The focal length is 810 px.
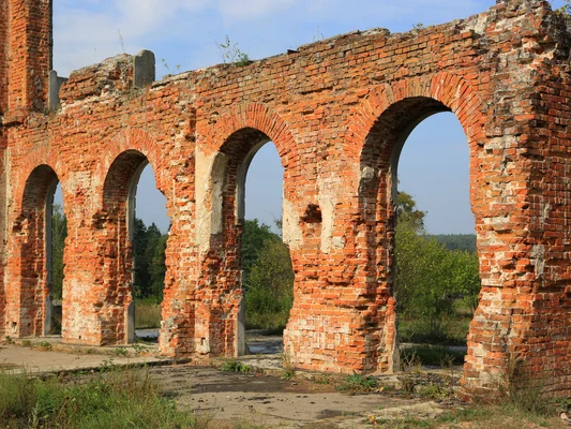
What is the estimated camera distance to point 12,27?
55.6 feet

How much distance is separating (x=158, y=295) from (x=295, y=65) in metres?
22.0

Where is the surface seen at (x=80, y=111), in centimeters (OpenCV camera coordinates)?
(-369, -187, 1464)

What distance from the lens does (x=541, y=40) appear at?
8.14 m

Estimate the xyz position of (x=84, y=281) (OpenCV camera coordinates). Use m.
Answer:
(-3.57, 1.19, 14.37)

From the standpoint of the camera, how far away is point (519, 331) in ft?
26.1

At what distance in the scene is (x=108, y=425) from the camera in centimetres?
627

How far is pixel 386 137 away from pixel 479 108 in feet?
5.28

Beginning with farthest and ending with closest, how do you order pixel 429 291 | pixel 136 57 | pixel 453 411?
pixel 429 291 → pixel 136 57 → pixel 453 411

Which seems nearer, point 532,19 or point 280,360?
point 532,19

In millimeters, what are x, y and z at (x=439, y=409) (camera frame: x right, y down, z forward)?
(1466, 1848, 7712)

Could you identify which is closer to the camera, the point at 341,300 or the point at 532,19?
the point at 532,19

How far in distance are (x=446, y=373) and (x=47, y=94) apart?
10.7 meters

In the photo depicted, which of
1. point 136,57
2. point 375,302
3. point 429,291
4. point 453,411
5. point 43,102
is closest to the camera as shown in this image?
point 453,411

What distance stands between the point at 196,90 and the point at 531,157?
18.8ft

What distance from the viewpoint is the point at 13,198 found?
16.6 metres

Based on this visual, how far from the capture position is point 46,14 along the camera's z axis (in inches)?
662

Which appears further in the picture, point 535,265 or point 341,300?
point 341,300

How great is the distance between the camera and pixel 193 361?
11741mm

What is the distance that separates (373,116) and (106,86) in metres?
6.39

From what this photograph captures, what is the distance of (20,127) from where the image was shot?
16.4m

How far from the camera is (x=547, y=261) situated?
8.20 m

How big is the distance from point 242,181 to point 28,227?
6287 millimetres
